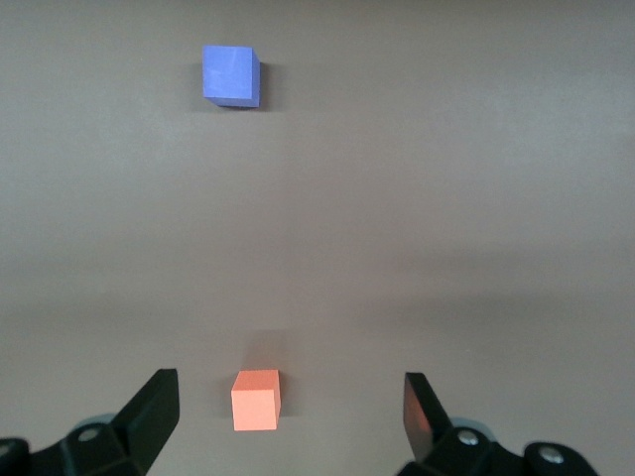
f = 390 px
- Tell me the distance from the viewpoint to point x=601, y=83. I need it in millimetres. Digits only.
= 520
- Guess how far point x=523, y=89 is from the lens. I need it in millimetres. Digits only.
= 521
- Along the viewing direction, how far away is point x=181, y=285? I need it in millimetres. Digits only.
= 569
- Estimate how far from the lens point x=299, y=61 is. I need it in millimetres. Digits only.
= 513
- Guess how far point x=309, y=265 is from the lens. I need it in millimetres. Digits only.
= 564
